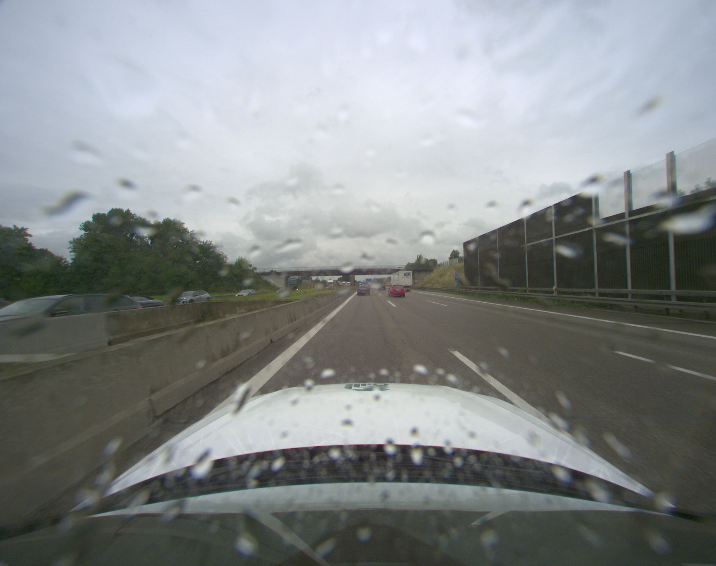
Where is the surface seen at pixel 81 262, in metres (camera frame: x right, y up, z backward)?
(-66.77, 4.42, -63.54)

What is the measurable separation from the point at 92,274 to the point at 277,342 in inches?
3399

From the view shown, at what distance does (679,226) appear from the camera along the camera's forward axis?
12.0 meters

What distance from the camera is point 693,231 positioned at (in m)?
11.5

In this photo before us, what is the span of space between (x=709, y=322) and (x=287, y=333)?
49.7 feet

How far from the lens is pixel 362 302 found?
23425mm

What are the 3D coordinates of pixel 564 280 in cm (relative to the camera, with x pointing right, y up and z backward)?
(1433, 3, -1905)

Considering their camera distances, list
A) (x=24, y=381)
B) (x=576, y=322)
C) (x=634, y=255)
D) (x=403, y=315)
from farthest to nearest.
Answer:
(x=634, y=255) → (x=403, y=315) → (x=576, y=322) → (x=24, y=381)

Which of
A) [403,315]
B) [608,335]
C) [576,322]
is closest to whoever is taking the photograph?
[608,335]

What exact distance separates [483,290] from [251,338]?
104 feet

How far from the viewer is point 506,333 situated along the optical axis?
317 inches

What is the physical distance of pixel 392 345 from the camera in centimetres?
669

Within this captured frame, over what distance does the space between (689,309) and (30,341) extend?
20.0 m

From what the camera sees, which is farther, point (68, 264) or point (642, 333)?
point (68, 264)

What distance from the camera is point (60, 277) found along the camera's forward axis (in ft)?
211

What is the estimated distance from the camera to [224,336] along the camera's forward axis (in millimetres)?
4603

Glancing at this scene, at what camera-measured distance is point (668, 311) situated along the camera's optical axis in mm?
12489

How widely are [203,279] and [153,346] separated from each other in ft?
259

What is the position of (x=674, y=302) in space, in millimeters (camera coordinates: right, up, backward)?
(12839, -848, -11028)

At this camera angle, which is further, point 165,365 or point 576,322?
point 576,322

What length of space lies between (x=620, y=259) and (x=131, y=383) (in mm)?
20704

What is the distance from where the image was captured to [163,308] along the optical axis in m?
8.58

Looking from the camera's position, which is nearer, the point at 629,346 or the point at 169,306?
the point at 629,346
